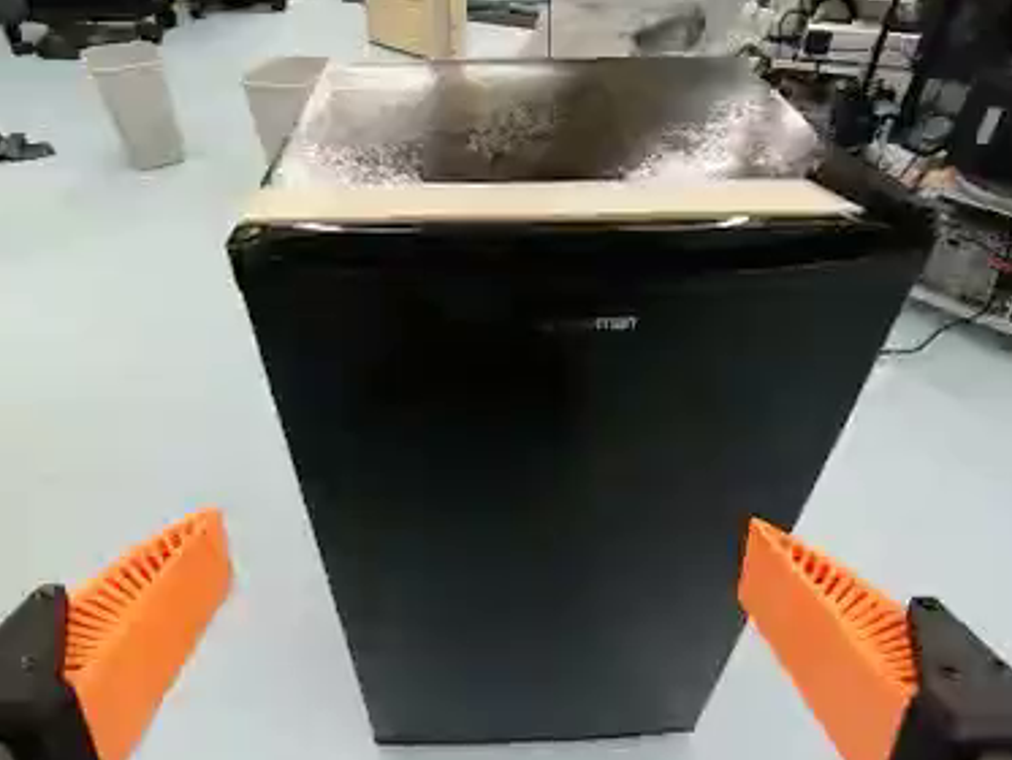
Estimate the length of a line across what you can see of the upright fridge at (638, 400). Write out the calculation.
True size ≈ 45.9 cm
Edge pixels: (275, 400), (855, 400)
Size in pixels = 855 - 275 = 580 px
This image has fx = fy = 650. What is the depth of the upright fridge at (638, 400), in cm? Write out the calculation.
Depth = focal length * true size / size in pixels = 650 * 45.9 / 580 = 51.4 cm
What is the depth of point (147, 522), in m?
1.241
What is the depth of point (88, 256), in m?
2.027
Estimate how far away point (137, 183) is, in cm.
243.4
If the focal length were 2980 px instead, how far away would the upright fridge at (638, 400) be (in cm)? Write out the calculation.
Depth = focal length * true size / size in pixels = 2980 * 45.9 / 580 = 235.8 cm
